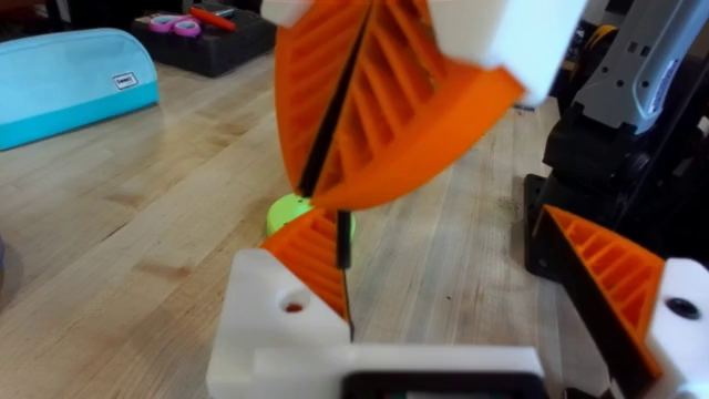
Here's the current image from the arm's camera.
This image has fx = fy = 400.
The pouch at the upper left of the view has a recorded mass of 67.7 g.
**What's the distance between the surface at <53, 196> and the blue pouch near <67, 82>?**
164 millimetres

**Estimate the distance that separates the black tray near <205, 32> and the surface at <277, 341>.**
730 millimetres

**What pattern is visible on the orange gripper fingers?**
Parallel ribs with slots between them

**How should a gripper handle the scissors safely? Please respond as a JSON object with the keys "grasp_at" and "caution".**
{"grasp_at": "the handles", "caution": "keep the blades closed and pointed away from people"}

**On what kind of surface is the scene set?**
A light wooden tabletop

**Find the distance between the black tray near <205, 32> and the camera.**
700 millimetres

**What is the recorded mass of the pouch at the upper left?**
67.7 g

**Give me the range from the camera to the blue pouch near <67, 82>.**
483 millimetres

